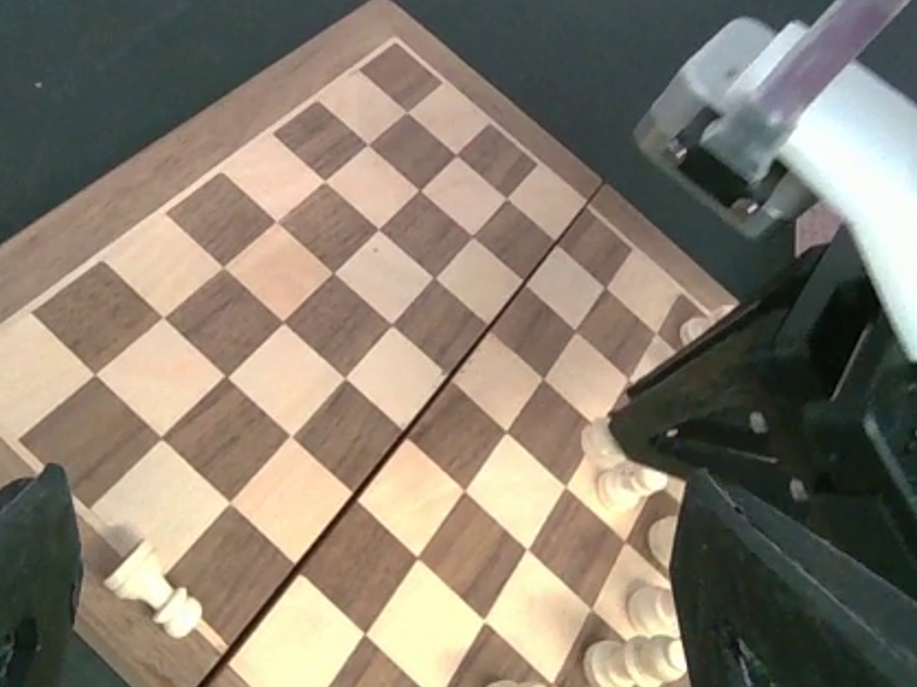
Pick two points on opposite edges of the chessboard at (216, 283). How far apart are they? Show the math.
Physical size ≈ 14.3 cm
Opposite edges: (109, 176), (389, 456)
Size in the image = √((389 − 109)² + (456 − 176)²) = 396 px
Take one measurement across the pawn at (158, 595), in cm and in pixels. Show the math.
Physical size ≈ 2.7 cm
Opposite edges: (125, 562), (192, 629)
Size in the image = √((192 − 125)² + (629 − 562)²) = 95 px
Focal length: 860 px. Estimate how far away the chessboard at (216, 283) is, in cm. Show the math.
Depth = focal length × physical size ÷ size in the image = 860 × 14.3 ÷ 396 = 31.1 cm
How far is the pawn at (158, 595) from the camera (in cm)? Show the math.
Depth = focal length × physical size ÷ size in the image = 860 × 2.7 ÷ 95 = 24.4 cm
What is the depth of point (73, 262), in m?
0.29
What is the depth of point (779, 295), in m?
0.23
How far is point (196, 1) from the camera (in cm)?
41.2
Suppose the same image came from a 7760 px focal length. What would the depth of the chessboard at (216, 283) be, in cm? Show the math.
Depth = focal length × physical size ÷ size in the image = 7760 × 14.3 ÷ 396 = 280.2 cm
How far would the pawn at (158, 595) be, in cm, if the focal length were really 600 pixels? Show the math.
Depth = focal length × physical size ÷ size in the image = 600 × 2.7 ÷ 95 = 17.1 cm
